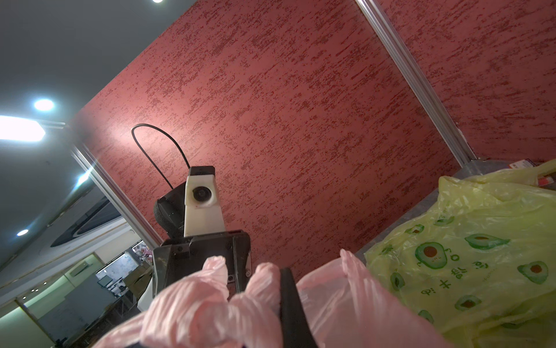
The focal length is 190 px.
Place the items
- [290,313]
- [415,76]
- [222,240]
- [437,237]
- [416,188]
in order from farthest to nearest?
[416,188] → [415,76] → [437,237] → [222,240] → [290,313]

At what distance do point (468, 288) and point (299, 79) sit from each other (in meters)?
0.627

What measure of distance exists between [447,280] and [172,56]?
916 mm

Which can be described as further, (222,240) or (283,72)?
(283,72)

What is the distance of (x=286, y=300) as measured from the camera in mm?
74

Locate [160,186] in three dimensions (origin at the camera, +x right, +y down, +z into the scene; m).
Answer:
(-0.398, 0.053, 0.682)

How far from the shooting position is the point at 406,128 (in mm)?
670

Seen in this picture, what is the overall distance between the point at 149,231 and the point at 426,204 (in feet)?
3.047

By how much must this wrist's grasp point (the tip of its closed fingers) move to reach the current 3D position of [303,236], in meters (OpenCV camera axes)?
(0.105, 0.171, 0.610)

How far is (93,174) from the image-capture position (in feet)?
2.136

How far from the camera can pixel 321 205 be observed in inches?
27.32

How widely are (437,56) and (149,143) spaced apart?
0.920 metres

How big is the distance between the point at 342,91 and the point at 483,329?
600 millimetres

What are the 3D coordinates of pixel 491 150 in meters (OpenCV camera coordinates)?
(0.662, -0.056, 0.594)

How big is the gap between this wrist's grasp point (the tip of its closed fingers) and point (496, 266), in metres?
0.487

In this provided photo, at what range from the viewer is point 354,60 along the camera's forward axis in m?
0.644

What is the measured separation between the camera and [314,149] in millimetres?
673

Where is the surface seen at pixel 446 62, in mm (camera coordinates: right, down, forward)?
(477, -278, 539)

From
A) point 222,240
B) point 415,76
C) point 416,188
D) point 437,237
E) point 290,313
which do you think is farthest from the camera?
point 416,188

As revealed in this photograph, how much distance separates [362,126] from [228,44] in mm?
512

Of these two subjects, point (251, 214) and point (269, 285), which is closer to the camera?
point (269, 285)

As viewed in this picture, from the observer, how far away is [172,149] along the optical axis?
669 millimetres

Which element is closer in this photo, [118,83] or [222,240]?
[222,240]

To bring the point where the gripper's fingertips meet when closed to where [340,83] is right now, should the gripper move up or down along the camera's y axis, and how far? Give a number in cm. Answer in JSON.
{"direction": "up", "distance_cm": 32.2}

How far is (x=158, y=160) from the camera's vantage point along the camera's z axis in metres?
0.672

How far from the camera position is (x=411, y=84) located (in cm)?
64.8

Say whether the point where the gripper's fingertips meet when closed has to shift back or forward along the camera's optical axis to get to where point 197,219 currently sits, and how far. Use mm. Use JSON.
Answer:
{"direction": "forward", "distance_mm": 148}
